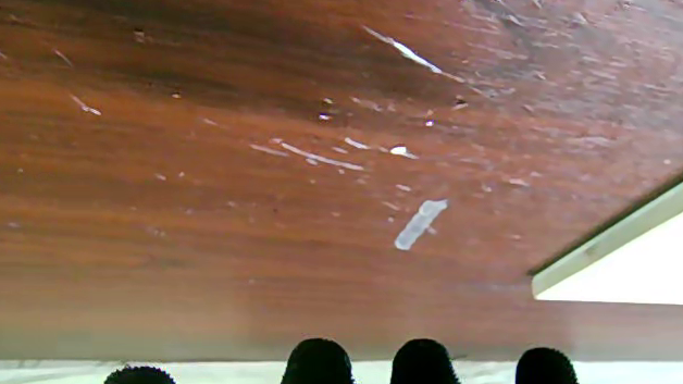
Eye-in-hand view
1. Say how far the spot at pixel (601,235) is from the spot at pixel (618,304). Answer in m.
0.157 metres
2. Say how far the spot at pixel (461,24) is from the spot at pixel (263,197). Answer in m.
0.113 metres
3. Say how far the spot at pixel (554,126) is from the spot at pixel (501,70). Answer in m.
0.035 metres
